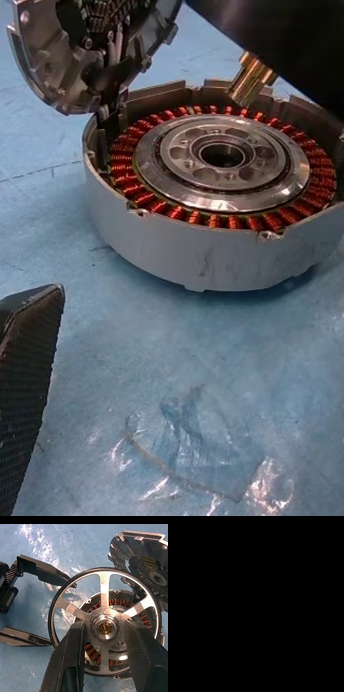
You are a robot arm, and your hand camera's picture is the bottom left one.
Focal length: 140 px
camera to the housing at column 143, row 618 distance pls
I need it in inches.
5.1 in
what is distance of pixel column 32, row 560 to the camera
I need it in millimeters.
171 mm
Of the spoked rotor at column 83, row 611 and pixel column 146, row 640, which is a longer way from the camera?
the spoked rotor at column 83, row 611
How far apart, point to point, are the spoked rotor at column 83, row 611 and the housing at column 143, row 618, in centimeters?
6.5 cm
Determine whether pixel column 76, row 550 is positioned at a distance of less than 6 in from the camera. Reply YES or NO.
NO
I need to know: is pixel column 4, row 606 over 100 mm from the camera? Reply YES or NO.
YES
